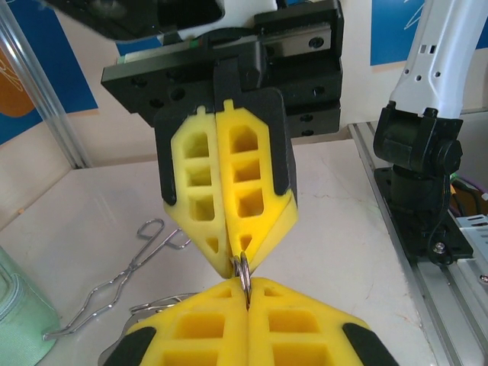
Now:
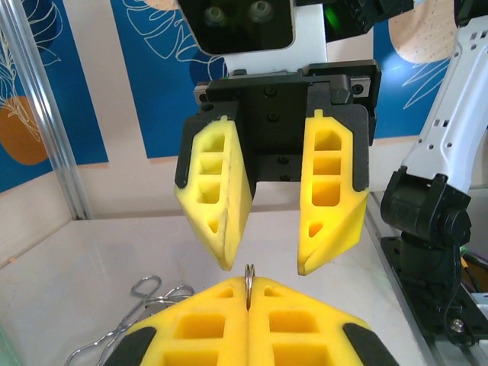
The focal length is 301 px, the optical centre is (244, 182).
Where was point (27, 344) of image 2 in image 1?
[50, 285]
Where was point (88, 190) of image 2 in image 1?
[83, 138]
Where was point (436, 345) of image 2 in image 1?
[418, 266]
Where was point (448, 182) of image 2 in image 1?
[439, 115]
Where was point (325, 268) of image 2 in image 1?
[319, 202]
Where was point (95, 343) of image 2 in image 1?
[110, 281]
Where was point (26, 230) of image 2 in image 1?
[29, 182]
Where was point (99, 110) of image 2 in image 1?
[79, 51]
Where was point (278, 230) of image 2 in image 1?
hidden
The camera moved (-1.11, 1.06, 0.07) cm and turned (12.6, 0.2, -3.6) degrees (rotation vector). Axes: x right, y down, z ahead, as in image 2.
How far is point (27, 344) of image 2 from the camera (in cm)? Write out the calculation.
Same point in image 1: (50, 285)
Lens distortion: small
With the camera's turn undone = (50, 285) rotated by (-12.6, -0.2, 3.6) degrees = (19, 352)
Shift in x = 19 − 27 = -8 px, too small to triangulate
Depth by eye ≈ 38.8 cm
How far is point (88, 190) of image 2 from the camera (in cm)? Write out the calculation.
Same point in image 1: (83, 138)
Lens distortion: small
With the camera's turn undone = (83, 138) rotated by (-12.6, -0.2, 3.6) degrees = (84, 195)
Shift in y = 195 − 190 = 5 px, too small to triangulate
Depth by eye ≈ 81.8 cm
